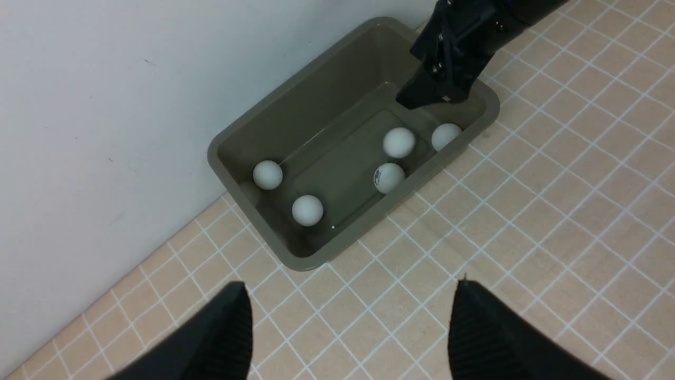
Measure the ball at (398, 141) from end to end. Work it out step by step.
True size ≈ 4.0 cm
Edge pixels: (391, 156), (406, 128)
Size in pixels = √((406 − 391)² + (156 − 128)²) = 32 px
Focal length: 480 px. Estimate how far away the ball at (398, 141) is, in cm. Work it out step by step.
Depth = focal length × true size ÷ size in pixels = 480 × 4.0 ÷ 32 = 60.0 cm
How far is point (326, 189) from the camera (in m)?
0.64
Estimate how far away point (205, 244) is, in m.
0.65
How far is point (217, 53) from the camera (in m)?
0.53
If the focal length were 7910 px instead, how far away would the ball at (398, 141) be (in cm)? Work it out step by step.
Depth = focal length × true size ÷ size in pixels = 7910 × 4.0 ÷ 32 = 988.8 cm
